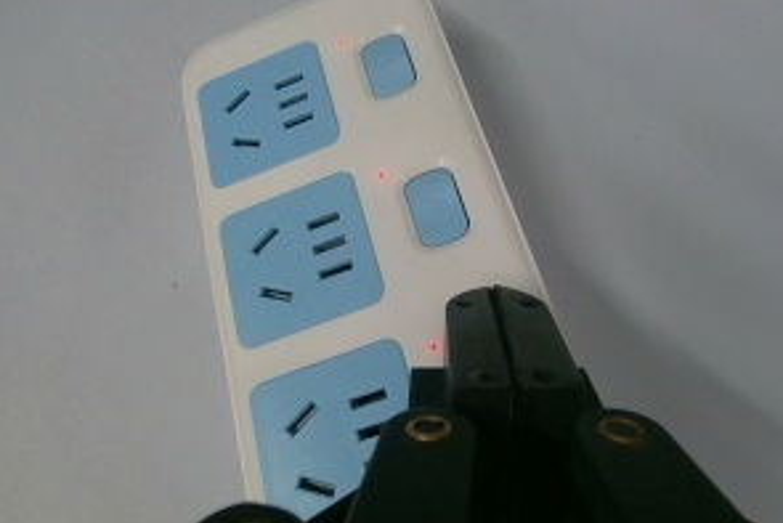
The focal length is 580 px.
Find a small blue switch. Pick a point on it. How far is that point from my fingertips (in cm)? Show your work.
Where the fingertips would meet: pixel (477, 325), depth: about 11.2 cm
Small blue switch: pixel (433, 203), depth: about 12.5 cm
Forward = object depth - fingertip depth = 12.5 - 11.2 = 1.3 cm
Right of the fingertips: about -0.8 cm
Down from the fingertips: about -2.6 cm
Distance = sqrt(forward^2 + right^2 + down^2) = sqrt(1.3^2 + (-0.8)^2 + (-2.6)^2) = 3.0 cm
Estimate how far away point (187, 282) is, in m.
0.168
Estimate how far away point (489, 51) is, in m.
0.170
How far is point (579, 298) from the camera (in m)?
0.142
